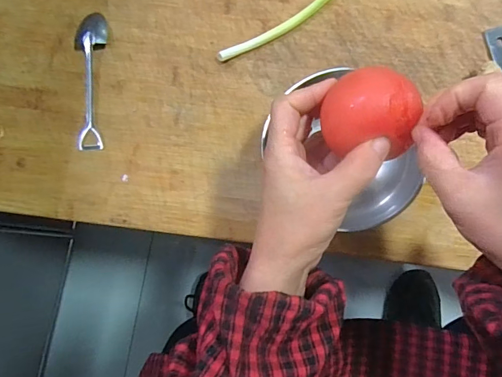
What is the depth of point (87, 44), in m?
0.405
